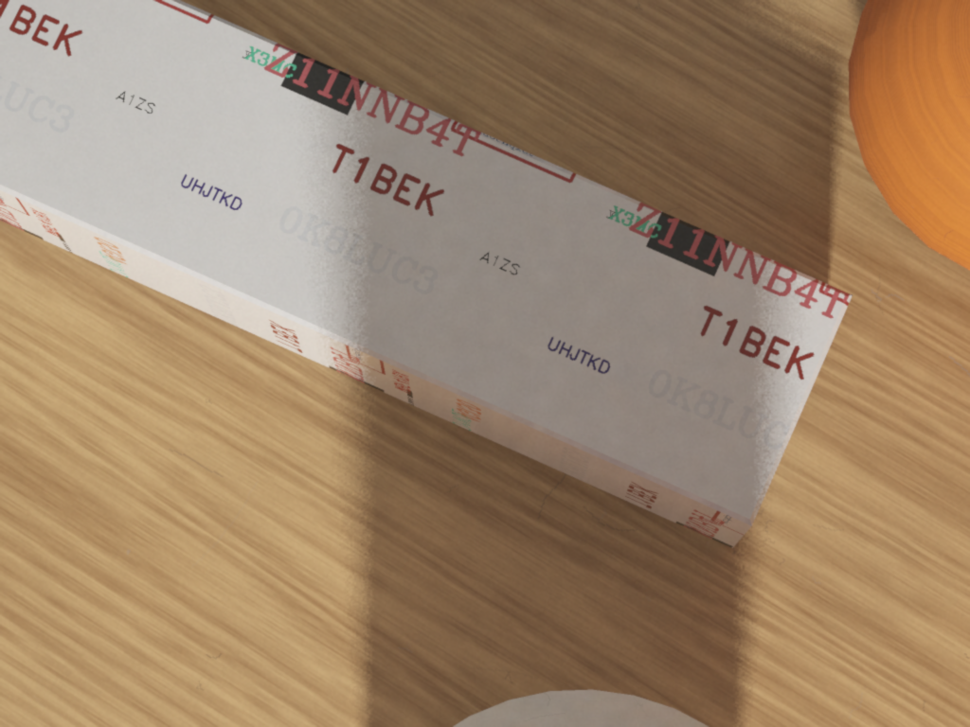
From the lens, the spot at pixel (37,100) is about 44.8 centimetres away.
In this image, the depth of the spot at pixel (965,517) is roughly 47.0 centimetres.
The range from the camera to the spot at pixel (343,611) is 46.6 centimetres.
